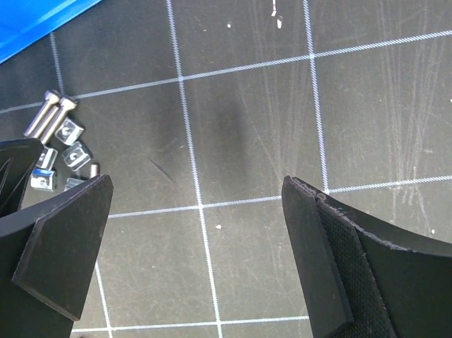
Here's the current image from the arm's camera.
Input: Say the slender silver screw near x=67, y=105 is blown rightward. Does it drift toward the edge or the middle of the image?
Output: the middle
Input: If every pixel's y were replaced by height minus y, which side would the bright blue rectangular plastic tray near x=5, y=3 land on, right or left?
Output: left
